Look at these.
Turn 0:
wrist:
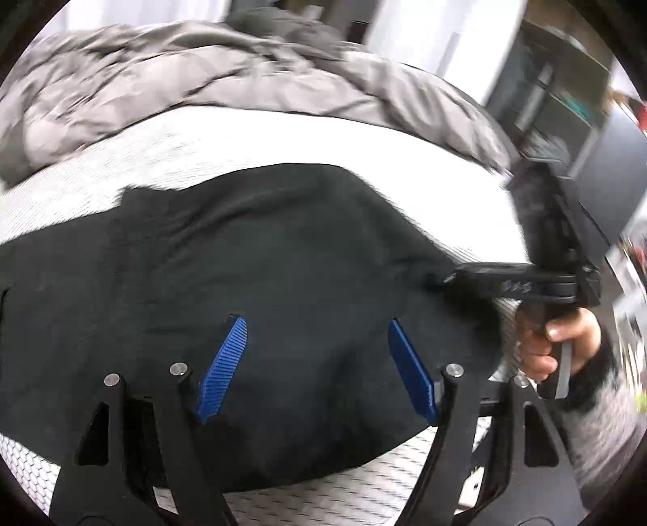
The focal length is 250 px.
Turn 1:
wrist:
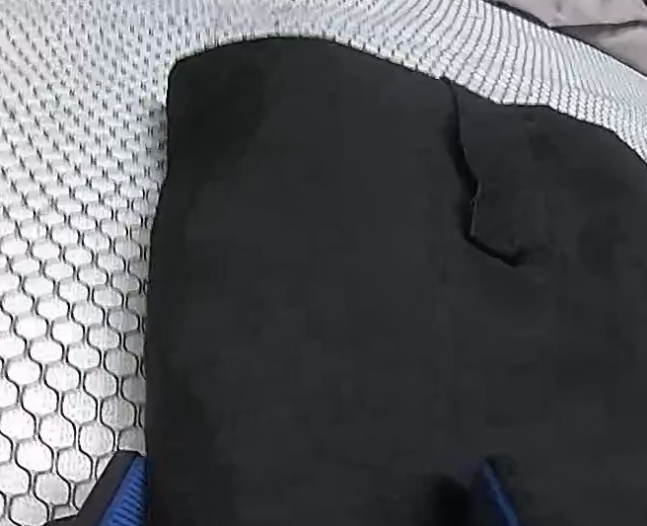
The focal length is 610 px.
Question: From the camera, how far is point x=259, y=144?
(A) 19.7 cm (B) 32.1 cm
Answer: (A) 19.7 cm

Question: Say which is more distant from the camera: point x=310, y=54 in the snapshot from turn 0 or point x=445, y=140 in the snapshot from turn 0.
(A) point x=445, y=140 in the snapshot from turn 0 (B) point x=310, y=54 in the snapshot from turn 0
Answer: (A) point x=445, y=140 in the snapshot from turn 0

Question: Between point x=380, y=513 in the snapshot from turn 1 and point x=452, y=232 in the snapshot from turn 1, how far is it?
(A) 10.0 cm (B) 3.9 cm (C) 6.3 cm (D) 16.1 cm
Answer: (A) 10.0 cm

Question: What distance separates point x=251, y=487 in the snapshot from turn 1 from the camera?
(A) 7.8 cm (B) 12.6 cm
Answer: (B) 12.6 cm

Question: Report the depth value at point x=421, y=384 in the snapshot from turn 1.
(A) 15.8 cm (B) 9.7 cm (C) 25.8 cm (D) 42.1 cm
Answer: (A) 15.8 cm

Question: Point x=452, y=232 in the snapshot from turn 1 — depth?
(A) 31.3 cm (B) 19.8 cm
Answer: (B) 19.8 cm

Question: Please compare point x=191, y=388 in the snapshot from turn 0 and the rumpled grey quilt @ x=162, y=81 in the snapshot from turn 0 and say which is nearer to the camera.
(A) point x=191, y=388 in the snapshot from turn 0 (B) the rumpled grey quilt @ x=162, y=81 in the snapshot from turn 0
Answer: (A) point x=191, y=388 in the snapshot from turn 0

